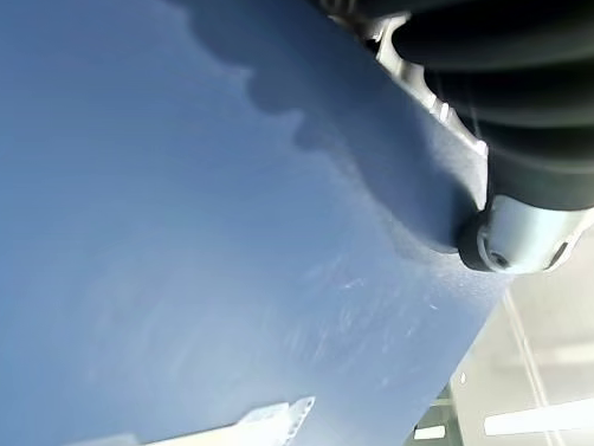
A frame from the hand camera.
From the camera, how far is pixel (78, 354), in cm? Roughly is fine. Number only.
8
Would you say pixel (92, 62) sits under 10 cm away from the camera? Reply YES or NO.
YES.
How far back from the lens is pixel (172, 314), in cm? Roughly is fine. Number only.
8
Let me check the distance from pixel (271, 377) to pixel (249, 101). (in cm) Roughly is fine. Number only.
7
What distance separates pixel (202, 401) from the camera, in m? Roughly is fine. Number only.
0.09
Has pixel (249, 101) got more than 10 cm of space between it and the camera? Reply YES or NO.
NO.
